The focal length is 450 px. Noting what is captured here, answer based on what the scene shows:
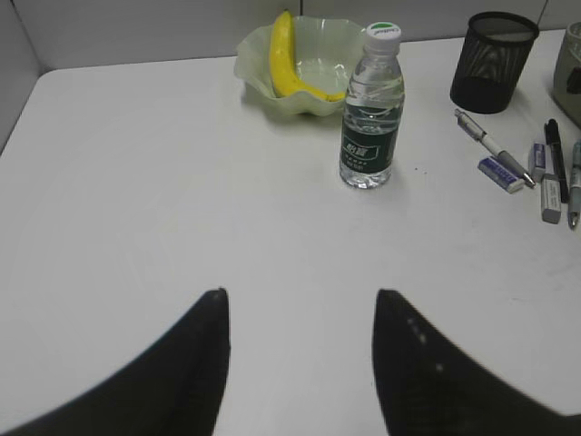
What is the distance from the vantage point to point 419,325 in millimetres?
96

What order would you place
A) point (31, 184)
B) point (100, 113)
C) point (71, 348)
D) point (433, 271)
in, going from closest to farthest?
point (71, 348), point (433, 271), point (31, 184), point (100, 113)

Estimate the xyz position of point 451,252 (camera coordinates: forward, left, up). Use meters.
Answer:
(0.435, -0.156, -0.050)

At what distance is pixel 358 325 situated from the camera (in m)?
0.381

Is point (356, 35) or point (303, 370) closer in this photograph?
point (303, 370)

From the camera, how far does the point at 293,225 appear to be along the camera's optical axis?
0.459 m

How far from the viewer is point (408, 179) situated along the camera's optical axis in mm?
505

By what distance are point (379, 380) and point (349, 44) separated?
0.601 m

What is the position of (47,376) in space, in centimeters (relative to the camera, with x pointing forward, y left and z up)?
(35.4, 19.1, -13.8)

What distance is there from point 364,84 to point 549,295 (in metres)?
0.251

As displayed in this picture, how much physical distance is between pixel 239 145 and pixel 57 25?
13.04 inches

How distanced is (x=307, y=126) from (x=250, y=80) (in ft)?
0.306

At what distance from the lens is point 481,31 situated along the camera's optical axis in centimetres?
56.6

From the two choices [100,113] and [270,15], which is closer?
[100,113]

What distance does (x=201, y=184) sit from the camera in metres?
0.503

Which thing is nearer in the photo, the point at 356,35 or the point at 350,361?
the point at 350,361

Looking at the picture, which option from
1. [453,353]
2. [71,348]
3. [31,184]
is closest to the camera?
[453,353]

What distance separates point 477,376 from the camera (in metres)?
0.078

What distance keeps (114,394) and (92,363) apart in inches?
13.15

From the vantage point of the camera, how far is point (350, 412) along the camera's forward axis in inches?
13.10

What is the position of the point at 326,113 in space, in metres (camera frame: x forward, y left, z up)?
(0.566, -0.045, 0.110)

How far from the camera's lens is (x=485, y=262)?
1.398 ft

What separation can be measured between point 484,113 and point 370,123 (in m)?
0.242
